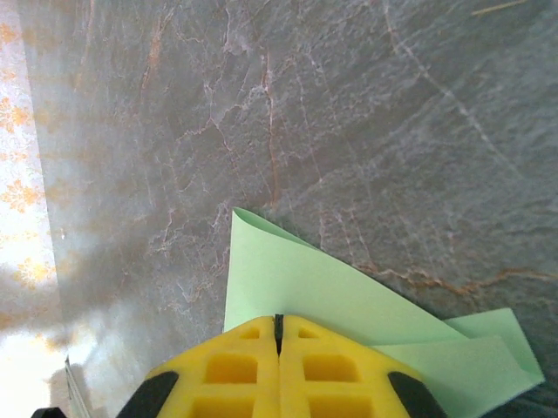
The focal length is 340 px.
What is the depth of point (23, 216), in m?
0.601
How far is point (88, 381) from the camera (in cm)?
43.7
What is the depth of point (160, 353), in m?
0.194
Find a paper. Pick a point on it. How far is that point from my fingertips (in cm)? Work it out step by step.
Where the fingertips would meet: at (283, 334), depth: about 9.3 cm
Paper: at (475, 360), depth: about 5.8 cm
Ahead = object depth - fingertip depth = 5.8 - 9.3 = -3.5 cm
Right of the fingertips: about 3.3 cm
Down from the fingertips: about -0.8 cm
Total distance = sqrt(ahead^2 + right^2 + down^2) = sqrt((-3.5)^2 + 3.3^2 + (-0.8)^2) = 4.9 cm
